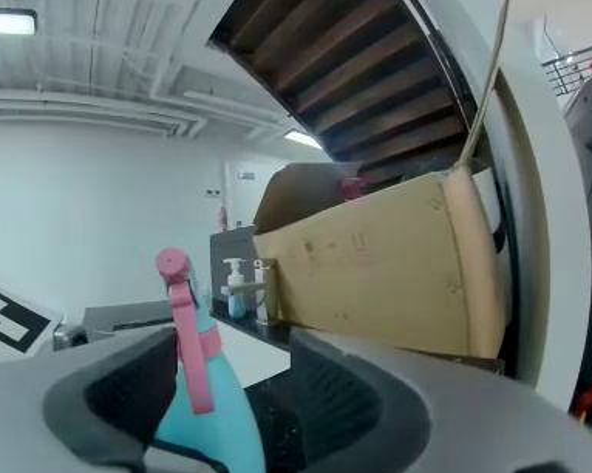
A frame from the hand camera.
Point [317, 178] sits 74.2 cm from the camera.
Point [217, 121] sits 282.9 cm from the camera.
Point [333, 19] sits 129.4 cm from the camera.
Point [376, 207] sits 38.8 cm from the camera.
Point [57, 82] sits 120.2 cm from the camera.
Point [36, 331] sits 8.7 cm from the camera.
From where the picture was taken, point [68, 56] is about 106.5 cm away.
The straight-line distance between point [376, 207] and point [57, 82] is 286.6 cm.
